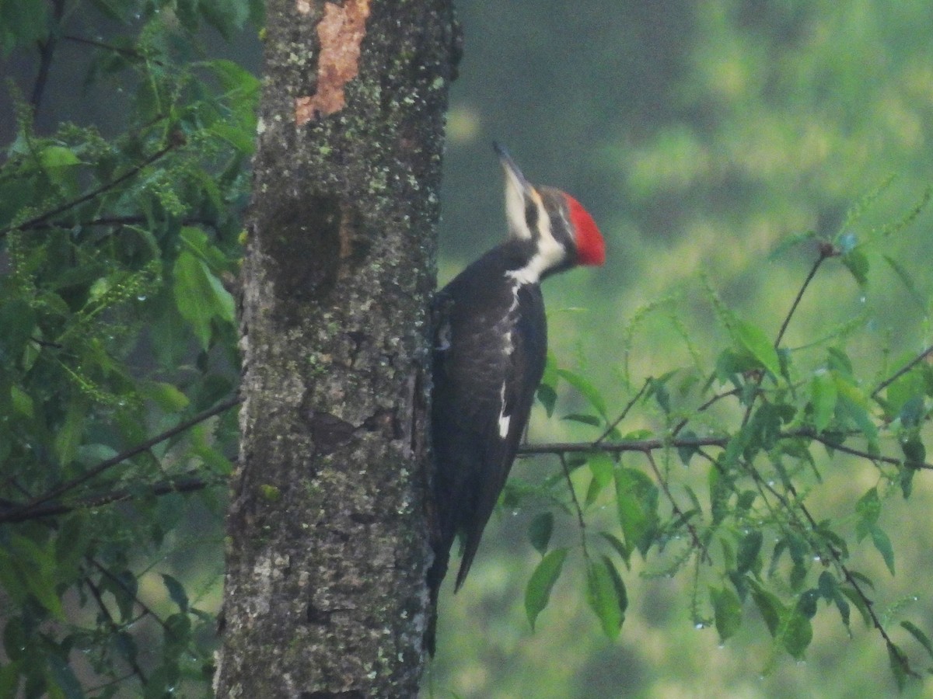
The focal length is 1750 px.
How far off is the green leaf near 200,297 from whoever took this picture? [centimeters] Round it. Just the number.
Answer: 143
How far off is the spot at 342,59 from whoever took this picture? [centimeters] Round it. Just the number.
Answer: 125
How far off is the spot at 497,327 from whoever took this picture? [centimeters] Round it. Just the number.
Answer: 167
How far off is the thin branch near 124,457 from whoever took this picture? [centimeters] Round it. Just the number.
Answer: 141
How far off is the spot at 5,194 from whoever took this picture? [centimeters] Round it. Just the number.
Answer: 130
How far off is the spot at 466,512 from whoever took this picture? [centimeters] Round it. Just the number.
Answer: 170
